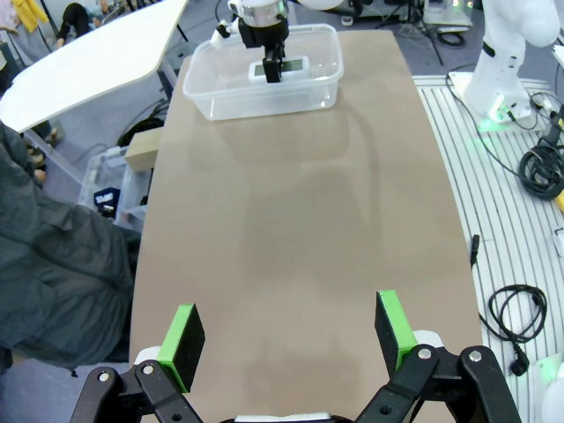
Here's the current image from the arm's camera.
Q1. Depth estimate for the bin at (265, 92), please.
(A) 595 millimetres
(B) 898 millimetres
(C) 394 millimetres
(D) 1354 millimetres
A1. A

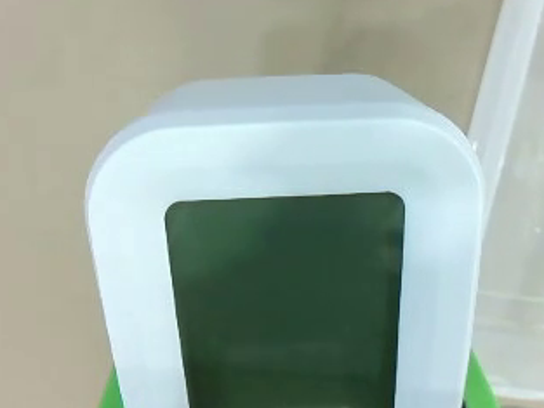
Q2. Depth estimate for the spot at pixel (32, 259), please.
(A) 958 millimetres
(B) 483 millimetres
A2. B

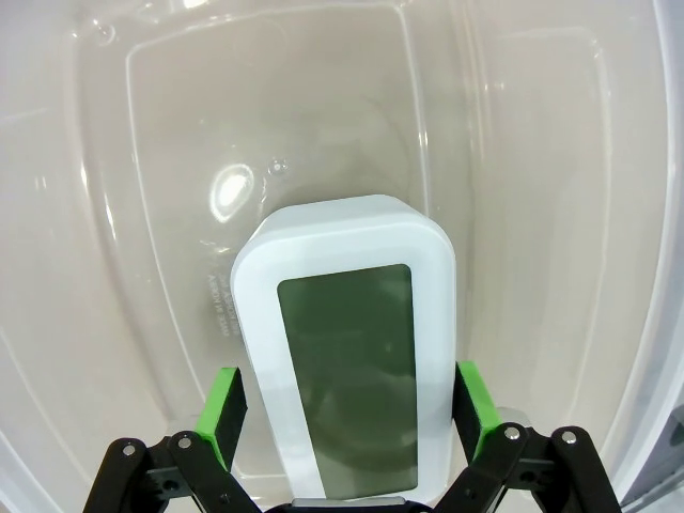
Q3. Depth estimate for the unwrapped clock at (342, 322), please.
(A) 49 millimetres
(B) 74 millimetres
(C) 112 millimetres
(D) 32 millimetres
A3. C

